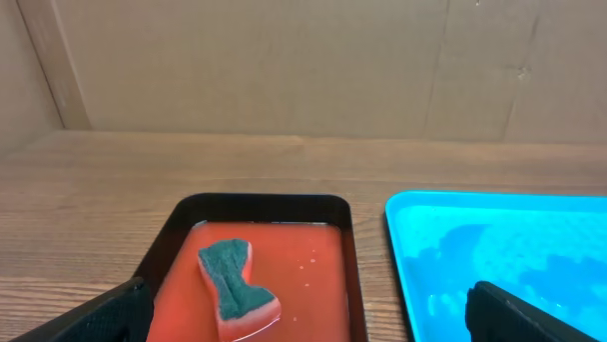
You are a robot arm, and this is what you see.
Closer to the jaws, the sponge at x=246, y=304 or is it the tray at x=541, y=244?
The sponge

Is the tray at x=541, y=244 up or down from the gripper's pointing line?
Down

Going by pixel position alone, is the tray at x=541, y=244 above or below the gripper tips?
Above

